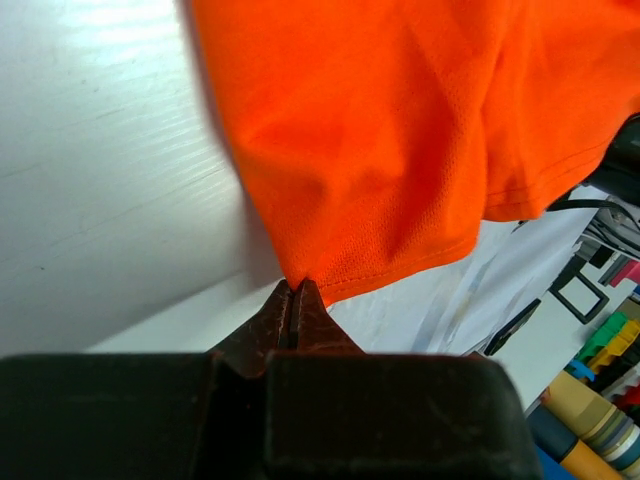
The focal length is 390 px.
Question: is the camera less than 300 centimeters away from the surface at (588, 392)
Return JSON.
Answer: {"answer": true}

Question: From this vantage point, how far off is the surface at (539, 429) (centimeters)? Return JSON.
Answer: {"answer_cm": 208}

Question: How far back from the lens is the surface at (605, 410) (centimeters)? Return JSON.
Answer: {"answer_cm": 201}

